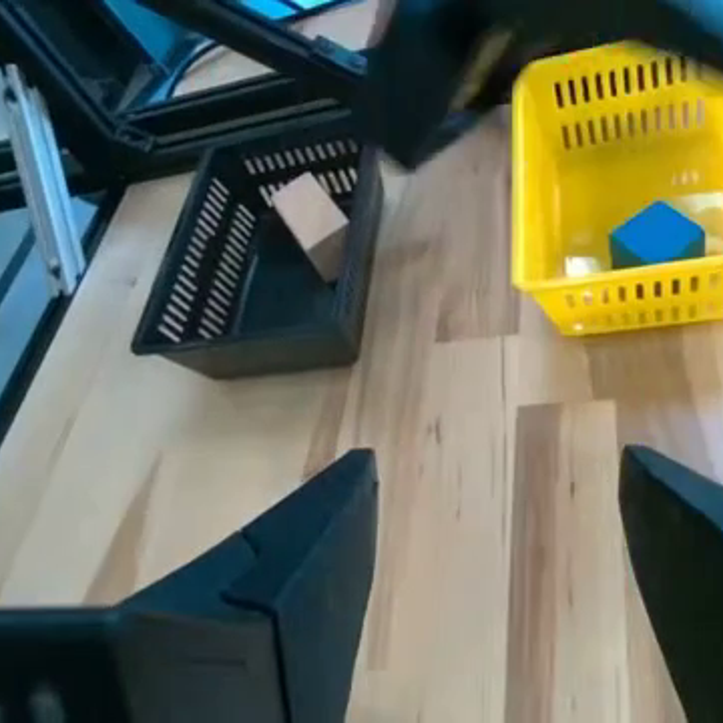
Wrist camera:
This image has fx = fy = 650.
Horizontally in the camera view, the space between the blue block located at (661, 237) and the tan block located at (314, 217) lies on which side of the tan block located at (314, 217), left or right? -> right
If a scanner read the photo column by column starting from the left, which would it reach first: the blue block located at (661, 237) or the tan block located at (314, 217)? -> the tan block
